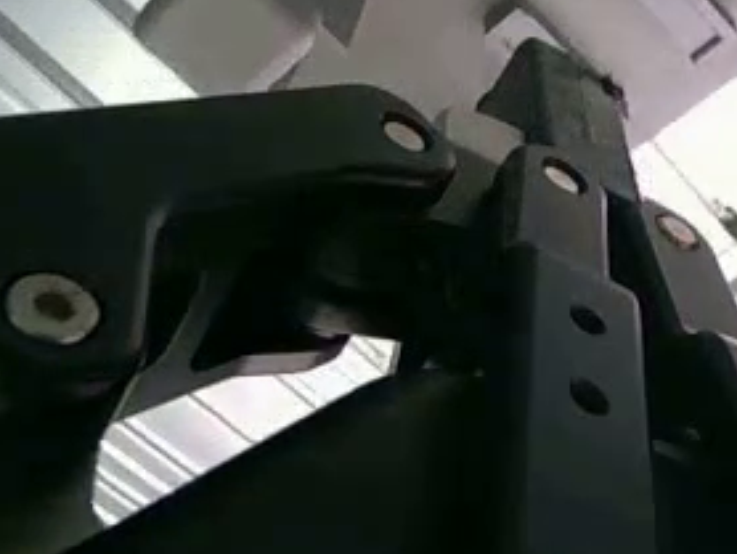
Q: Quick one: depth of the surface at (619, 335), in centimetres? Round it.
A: The depth is 9 centimetres.
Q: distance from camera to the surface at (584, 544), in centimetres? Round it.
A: Maybe 7 centimetres.
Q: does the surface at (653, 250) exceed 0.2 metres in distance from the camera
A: no
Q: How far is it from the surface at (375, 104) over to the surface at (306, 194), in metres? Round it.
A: Just about 0.02 metres.
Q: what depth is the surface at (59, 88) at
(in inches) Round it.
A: Roughly 16 inches.
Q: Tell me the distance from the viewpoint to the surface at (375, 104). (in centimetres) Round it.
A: The surface at (375, 104) sits about 12 centimetres away.
